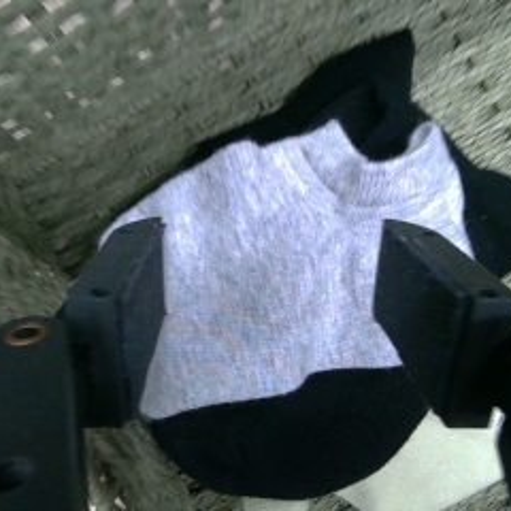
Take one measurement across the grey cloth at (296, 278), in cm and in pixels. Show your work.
True span ≈ 7.4 cm
Edges: (266, 145), (317, 371)
Apparent span = √((317 - 266)² + (371 - 145)²) = 232 px
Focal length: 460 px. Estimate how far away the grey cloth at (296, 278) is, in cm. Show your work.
Distance = focal length · true span / apparent span = 460 · 7.4 / 232 = 14.7 cm
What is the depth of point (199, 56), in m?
0.175
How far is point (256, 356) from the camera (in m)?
0.141
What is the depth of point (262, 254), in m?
0.141
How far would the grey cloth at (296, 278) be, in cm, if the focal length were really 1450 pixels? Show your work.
Distance = focal length · true span / apparent span = 1450 · 7.4 / 232 = 46.2 cm
